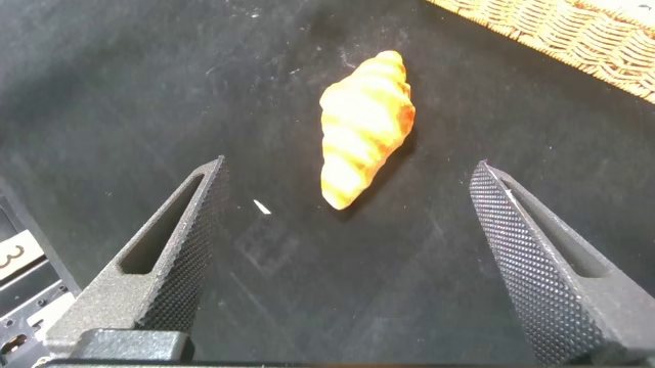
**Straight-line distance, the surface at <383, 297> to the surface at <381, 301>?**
~0.3 centimetres

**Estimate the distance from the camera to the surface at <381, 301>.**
~27.0 centimetres

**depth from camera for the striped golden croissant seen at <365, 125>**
~27.3 centimetres

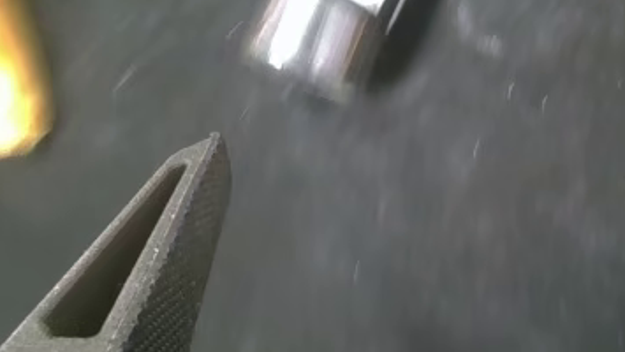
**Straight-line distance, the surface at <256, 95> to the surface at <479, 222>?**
~11.1 centimetres

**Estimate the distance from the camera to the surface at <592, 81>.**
~20.5 centimetres

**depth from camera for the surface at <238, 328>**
~27.5 centimetres

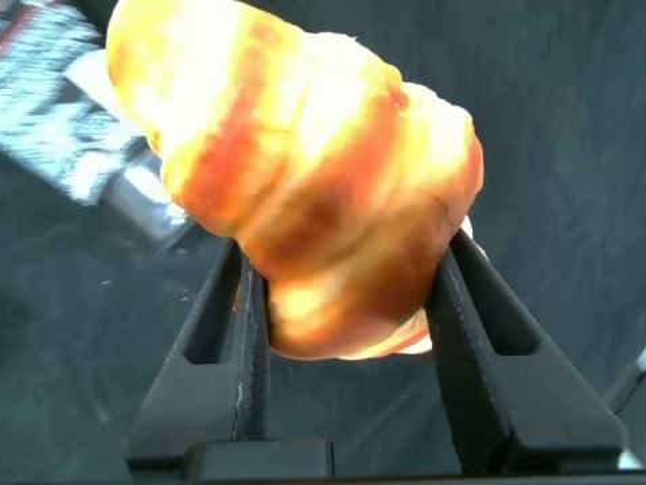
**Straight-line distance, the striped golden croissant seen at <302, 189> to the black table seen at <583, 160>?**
~31.0 centimetres

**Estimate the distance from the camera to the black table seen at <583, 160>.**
~32.0 centimetres

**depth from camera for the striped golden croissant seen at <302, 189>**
~8.1 centimetres

